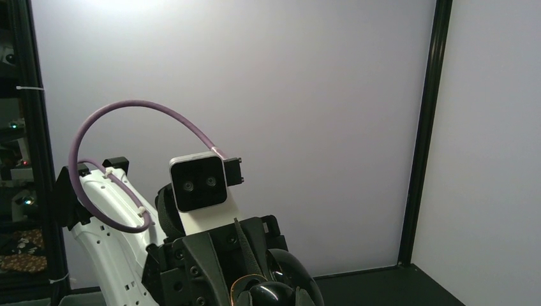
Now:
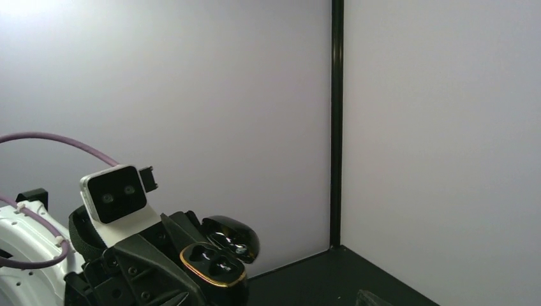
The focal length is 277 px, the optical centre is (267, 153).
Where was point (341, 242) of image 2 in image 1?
[412, 260]
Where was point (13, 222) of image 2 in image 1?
[102, 186]
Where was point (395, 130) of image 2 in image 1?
[507, 141]
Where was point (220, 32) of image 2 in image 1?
[307, 17]
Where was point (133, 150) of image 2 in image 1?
[209, 132]
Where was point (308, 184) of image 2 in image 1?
[382, 190]
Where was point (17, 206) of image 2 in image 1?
[105, 171]
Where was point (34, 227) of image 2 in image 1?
[119, 194]
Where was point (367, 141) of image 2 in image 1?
[464, 151]
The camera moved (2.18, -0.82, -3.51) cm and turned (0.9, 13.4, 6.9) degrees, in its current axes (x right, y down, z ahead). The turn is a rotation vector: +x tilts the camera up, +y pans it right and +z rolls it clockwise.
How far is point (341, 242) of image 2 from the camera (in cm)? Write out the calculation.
In image 1: (412, 260)
Lens distortion: small
With the camera's turn undone = (412, 260) rotated by (-0.9, -13.4, -6.9) degrees = (349, 242)
Shift in x = 349 - 341 = 8 px, too small to triangulate
Estimated depth ~ 102.8 cm
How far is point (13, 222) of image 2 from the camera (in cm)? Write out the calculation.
In image 1: (102, 186)
Lens distortion: small
With the camera's turn undone = (102, 186) rotated by (-0.9, -13.4, -6.9) degrees = (4, 225)
Shift in x = 4 - 13 = -9 px, too small to triangulate
Estimated depth ~ 36.4 cm
